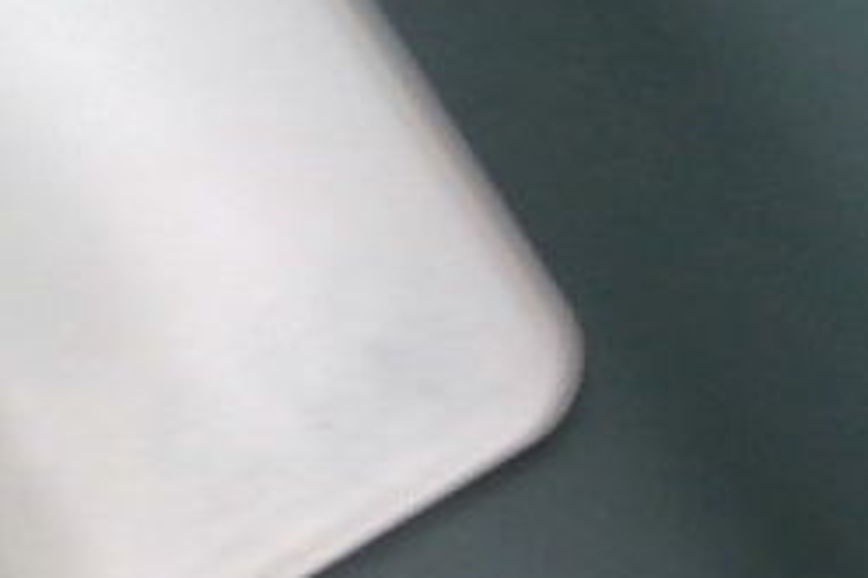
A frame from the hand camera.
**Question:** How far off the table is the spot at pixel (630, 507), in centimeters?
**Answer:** 0.0 cm

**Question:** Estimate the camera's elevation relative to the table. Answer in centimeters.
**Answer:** 48.9 cm

